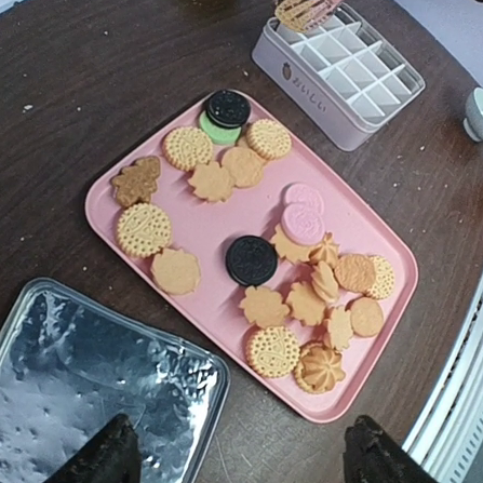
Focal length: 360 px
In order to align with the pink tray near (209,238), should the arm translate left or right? Left.
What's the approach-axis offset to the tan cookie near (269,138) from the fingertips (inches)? 12.2 in.
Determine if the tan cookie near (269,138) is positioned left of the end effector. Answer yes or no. No.
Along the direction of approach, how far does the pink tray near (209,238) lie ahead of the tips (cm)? 23.6 cm.
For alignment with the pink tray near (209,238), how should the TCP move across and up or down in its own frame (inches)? Left: 1.2 in and down: 1.6 in.
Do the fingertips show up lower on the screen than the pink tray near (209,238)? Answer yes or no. Yes.
